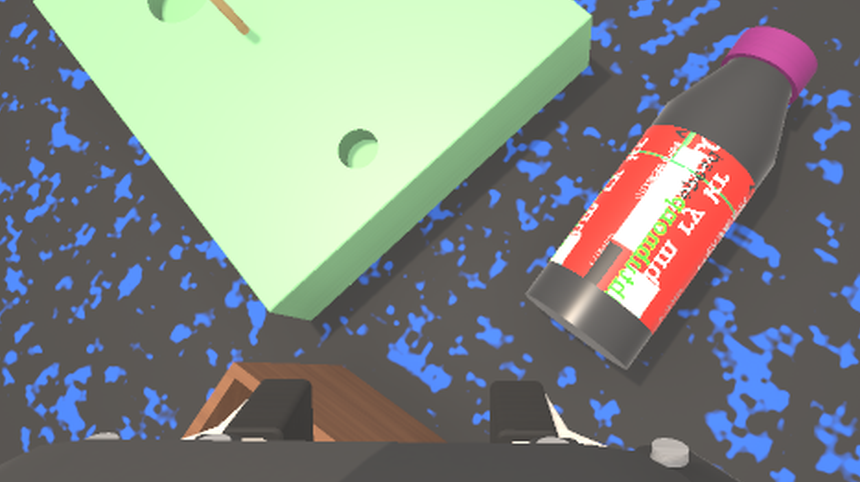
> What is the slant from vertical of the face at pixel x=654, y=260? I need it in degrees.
69°
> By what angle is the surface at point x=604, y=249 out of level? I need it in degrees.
20°
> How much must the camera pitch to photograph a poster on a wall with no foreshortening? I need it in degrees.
73°
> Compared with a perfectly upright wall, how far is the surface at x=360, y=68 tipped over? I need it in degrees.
90°
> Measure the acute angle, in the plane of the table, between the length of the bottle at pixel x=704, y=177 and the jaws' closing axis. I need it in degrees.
52°
